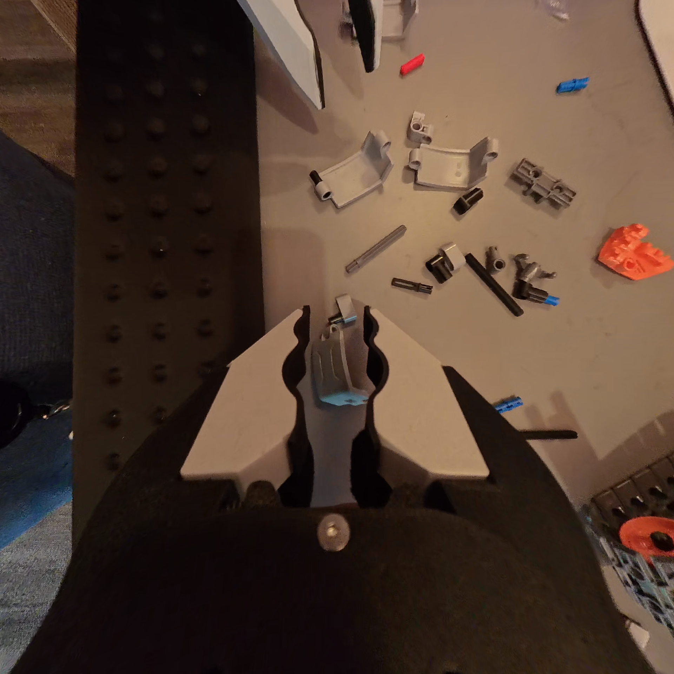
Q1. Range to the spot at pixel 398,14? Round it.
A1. 18 centimetres

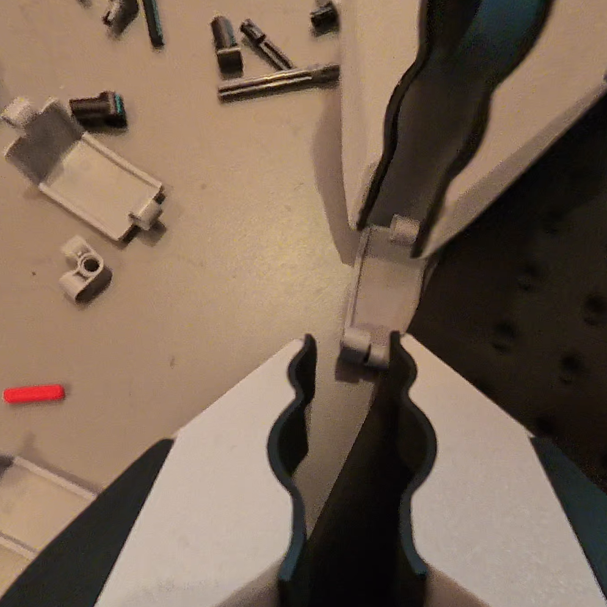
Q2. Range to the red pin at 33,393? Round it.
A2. 16 centimetres

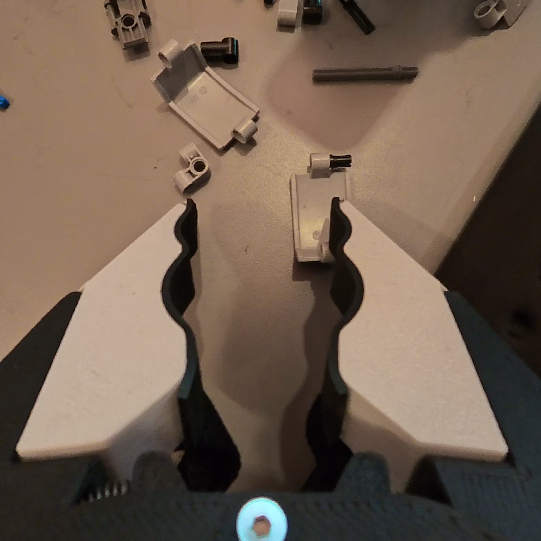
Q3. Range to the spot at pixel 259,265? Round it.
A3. 16 centimetres

